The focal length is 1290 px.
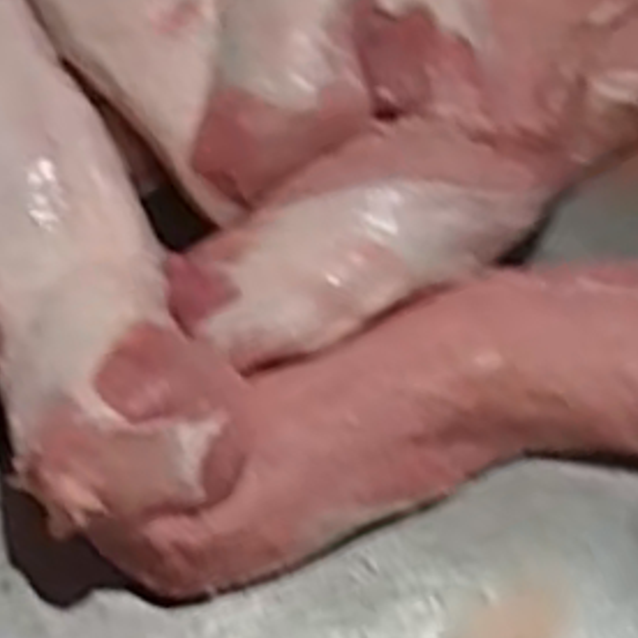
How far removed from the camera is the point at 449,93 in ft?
2.618

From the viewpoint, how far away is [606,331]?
2.467 feet

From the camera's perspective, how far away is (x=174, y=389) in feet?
2.120

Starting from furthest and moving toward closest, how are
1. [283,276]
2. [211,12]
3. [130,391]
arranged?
[211,12] → [283,276] → [130,391]

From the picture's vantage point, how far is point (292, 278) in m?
0.734

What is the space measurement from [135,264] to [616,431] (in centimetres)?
30.2

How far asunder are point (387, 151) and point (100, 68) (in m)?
0.211

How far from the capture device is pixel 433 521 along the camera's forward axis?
72.9 centimetres

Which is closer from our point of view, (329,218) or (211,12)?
(329,218)

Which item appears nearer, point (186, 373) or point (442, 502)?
point (186, 373)

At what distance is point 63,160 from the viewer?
2.679 ft

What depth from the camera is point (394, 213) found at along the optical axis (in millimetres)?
750

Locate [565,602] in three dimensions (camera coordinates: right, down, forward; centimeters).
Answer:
(13.3, 15.3, 68.8)

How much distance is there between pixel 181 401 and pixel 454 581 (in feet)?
0.600

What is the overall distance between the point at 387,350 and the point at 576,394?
0.358 feet

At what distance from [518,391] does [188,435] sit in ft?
0.612

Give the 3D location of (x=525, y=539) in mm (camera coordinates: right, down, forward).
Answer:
(116, 124, 717)

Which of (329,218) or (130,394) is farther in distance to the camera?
(329,218)

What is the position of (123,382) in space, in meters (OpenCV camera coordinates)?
(-0.096, 0.031, 0.642)

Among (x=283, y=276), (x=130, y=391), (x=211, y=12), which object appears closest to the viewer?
(x=130, y=391)

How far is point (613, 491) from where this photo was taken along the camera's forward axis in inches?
29.16

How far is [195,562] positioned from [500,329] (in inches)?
8.76

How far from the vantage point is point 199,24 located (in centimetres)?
84.9
